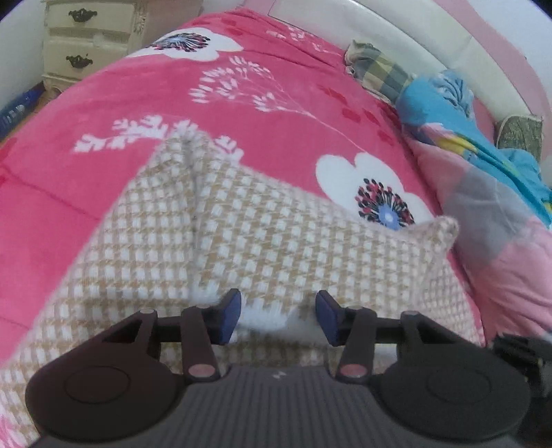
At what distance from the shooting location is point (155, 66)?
0.294 m

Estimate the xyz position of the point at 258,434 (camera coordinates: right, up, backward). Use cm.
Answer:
(-0.4, -4.1, -4.1)

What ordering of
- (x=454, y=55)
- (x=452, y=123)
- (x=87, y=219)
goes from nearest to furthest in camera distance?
1. (x=87, y=219)
2. (x=452, y=123)
3. (x=454, y=55)

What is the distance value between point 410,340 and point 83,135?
309 mm

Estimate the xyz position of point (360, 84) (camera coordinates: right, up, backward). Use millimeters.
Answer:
(227, 414, -581)

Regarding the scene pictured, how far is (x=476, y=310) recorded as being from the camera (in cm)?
30.4

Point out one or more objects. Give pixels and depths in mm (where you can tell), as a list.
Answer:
- plaid pillow (376,69): 568 mm
- pink flowered bedspread (193,114): 274 mm
- blue patterned quilt (445,103): 426 mm
- pink quilt (511,262)
- cream drawer chest (86,41)
- white headboard (414,41): 602 mm

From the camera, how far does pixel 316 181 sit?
30.3cm

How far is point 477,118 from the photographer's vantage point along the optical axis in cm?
61.6

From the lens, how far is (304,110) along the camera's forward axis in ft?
1.252

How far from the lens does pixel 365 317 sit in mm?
93

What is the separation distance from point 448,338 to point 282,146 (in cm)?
28.9

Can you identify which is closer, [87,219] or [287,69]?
[87,219]

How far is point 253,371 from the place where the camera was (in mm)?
63

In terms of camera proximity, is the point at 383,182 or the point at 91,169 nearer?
the point at 91,169

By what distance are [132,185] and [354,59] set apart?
732 millimetres

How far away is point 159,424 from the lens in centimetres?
4.0
